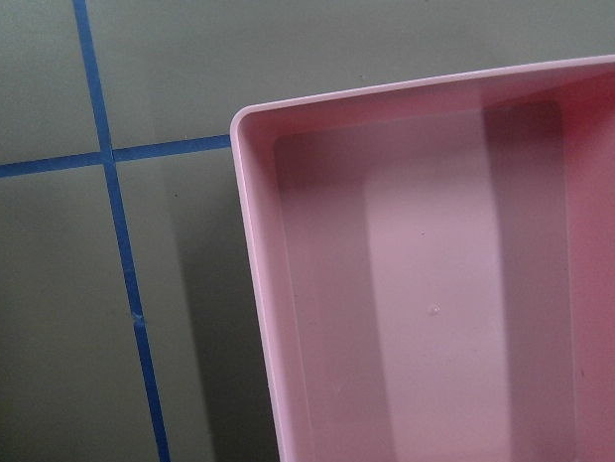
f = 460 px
If I'm looking through this camera, how far away is point (546, 279)?
36.5 centimetres
Between point (522, 295) and point (546, 279), how far is it?
2.2 centimetres
From the camera, how far is point (253, 19)?
35.2 centimetres
